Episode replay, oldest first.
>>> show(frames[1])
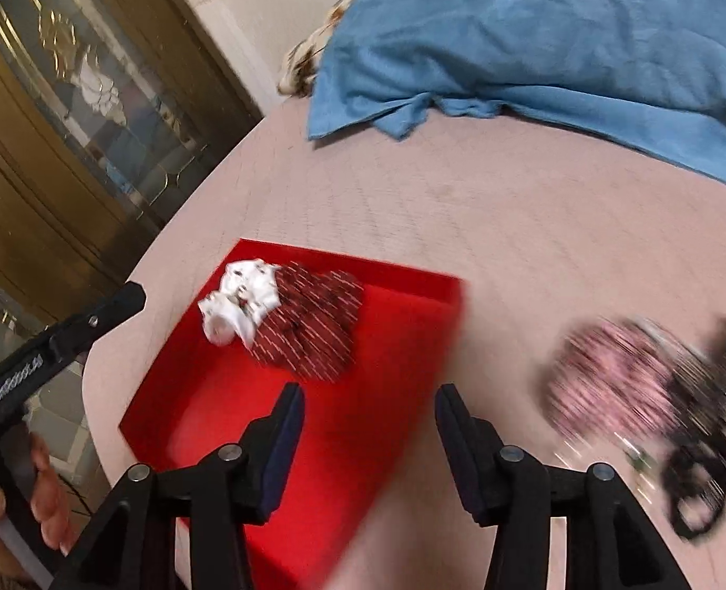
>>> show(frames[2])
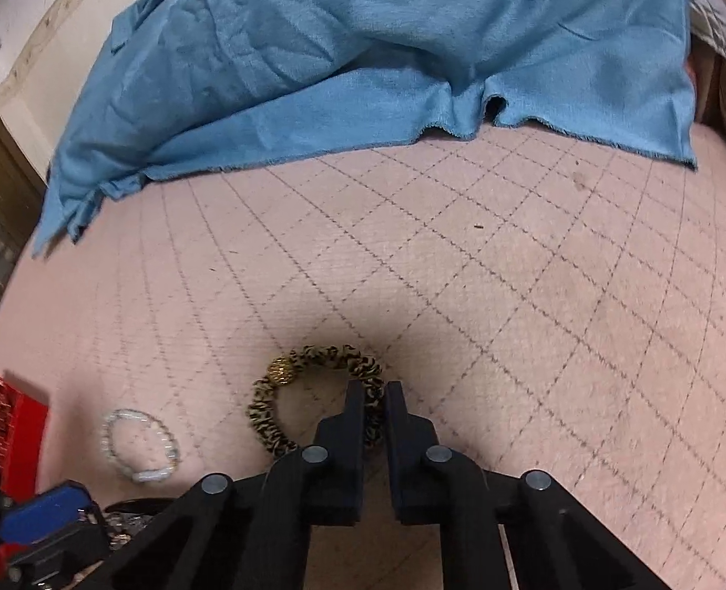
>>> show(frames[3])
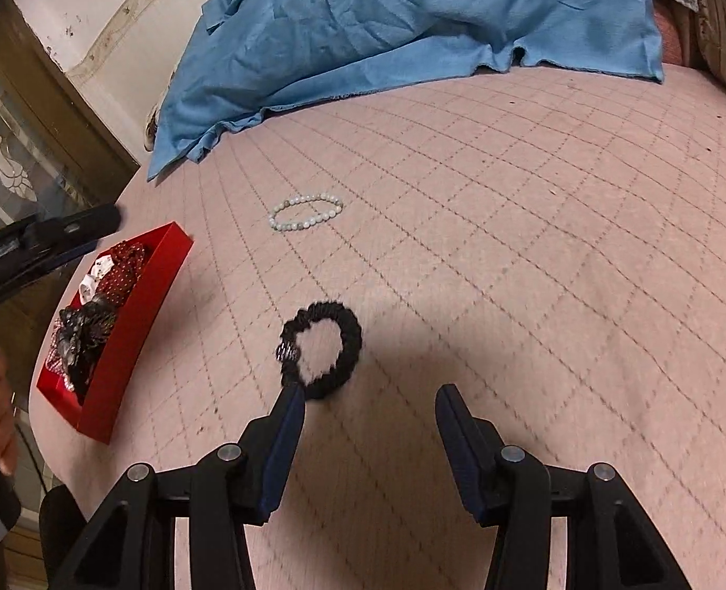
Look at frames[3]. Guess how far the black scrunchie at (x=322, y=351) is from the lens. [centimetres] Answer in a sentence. It's about 18.2 cm away.
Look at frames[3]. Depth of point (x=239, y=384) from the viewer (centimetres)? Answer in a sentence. The depth is 18.9 cm.
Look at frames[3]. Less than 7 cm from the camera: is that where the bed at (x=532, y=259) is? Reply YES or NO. NO.
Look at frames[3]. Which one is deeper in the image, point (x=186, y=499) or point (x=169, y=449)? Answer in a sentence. Point (x=169, y=449) is the more distant one.
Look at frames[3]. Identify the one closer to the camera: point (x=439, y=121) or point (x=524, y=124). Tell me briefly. Point (x=524, y=124), I think.
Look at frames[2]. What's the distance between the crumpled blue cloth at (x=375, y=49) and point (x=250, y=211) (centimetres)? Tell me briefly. Estimated: 18.6 cm.
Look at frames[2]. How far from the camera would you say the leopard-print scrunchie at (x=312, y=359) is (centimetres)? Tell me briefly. 14.4 cm from the camera.
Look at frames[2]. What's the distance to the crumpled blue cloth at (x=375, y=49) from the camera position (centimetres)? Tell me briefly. Roughly 23.1 cm from the viewpoint.
